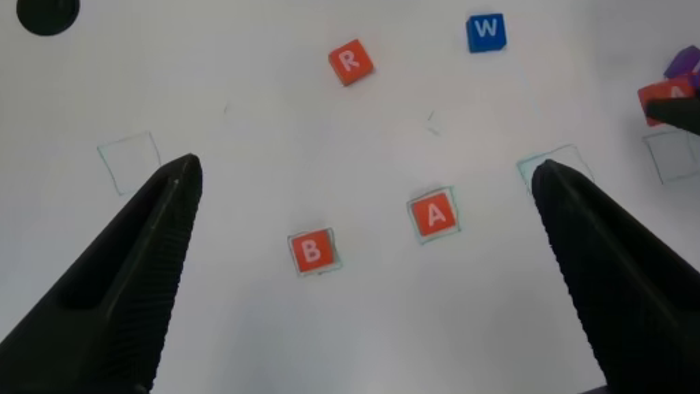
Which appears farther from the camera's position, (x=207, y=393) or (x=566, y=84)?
(x=566, y=84)

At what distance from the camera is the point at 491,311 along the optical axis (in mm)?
394

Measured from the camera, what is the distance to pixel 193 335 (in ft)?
1.24

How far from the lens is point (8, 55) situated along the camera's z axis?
1.276 ft

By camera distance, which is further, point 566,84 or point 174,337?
point 566,84

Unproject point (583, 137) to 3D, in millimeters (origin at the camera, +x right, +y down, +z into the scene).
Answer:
(213, -55, 412)

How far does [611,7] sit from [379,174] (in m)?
0.28

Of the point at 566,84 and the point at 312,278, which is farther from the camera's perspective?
the point at 566,84

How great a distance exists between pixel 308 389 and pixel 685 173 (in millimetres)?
392

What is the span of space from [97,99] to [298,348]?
288 millimetres

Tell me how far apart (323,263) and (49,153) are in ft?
0.87

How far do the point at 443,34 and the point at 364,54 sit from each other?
8.2cm

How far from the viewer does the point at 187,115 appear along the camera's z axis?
15.49 inches

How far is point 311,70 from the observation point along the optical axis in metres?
0.40

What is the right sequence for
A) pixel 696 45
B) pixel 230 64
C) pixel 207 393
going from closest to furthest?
pixel 207 393 → pixel 230 64 → pixel 696 45

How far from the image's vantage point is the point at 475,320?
39.2cm

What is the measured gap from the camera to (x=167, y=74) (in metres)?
0.40

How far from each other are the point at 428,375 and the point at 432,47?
0.29 m

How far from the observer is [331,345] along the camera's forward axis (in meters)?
0.38

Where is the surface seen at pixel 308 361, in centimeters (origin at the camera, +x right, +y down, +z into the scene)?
(-3.6, 14.2, 38.1)

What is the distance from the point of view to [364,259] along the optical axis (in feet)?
1.28

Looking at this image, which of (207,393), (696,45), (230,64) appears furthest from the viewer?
(696,45)

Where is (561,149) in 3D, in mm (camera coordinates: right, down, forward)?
(192, -43, 410)
